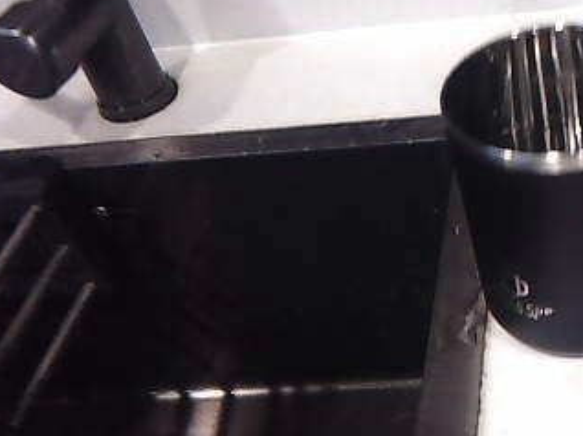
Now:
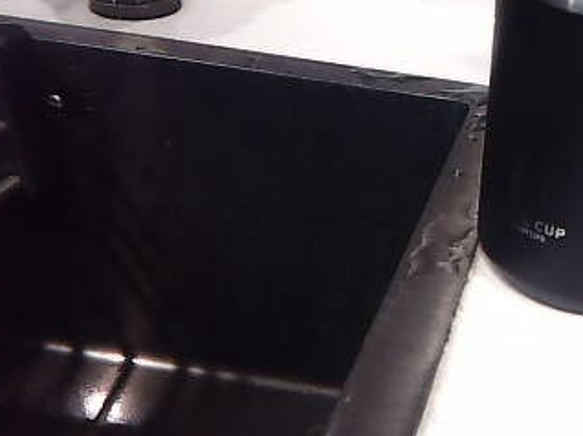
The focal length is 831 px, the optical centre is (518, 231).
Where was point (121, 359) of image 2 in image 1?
[222, 394]
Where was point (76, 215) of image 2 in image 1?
[148, 294]
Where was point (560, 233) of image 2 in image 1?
[548, 311]
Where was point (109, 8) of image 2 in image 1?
[118, 114]
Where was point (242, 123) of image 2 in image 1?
[265, 197]
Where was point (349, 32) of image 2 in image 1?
[331, 75]
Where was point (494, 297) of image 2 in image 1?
[510, 356]
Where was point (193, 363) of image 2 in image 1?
[283, 384]
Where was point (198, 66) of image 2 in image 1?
[212, 161]
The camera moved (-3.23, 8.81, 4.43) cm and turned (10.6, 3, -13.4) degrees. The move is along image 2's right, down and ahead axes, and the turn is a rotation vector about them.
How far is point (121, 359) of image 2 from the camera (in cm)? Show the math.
Match in image 1: (222, 394)
Lens distortion: small
Corrected for the turn = (222, 394) rotated by (-10.6, -3, 13.4) degrees = (106, 480)
Parallax in y = 480 - 359 = 121 px
Pixels from centre = 480 - 231 = 249 px
Depth = (focal length · move down - pixels from centre · move ahead) / parallax = (831 · 8.81 - 249 · 4.43) / 121 = (7321.11 - 1103.07) / 121 = 6218.04 / 121 = 51.4 cm
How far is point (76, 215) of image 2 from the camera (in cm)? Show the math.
Match in image 1: (148, 294)
Lens distortion: small
Corrected for the turn = (148, 294) rotated by (-10.6, -3, 13.4) degrees = (63, 356)
Parallax in y = 356 - 215 = 141 px
Pixels from centre = 356 - 231 = 125 px
Depth = (focal length · move down - pixels from centre · move ahead) / parallax = (831 · 8.81 - 125 · 4.43) / 141 = (7321.11 - 553.75) / 141 = 6767.36 / 141 = 48.0 cm
